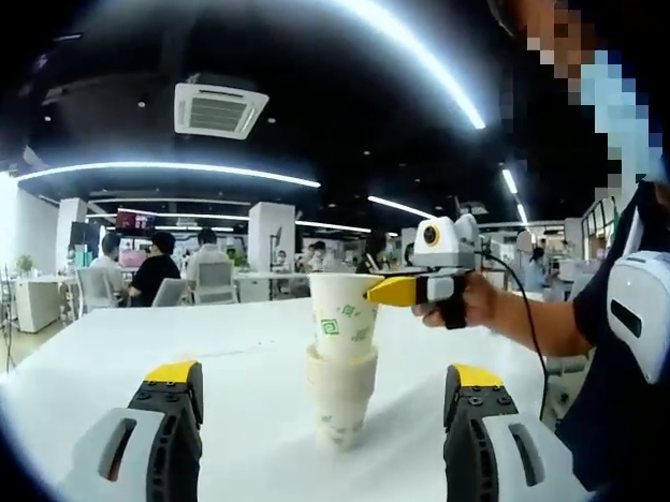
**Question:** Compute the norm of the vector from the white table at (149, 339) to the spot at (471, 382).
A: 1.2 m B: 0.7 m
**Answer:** B

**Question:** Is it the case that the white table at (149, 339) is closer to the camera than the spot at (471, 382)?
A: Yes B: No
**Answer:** B

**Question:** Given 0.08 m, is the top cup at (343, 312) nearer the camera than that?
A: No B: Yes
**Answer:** A

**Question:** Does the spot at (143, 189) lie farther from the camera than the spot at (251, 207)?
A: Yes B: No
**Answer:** B

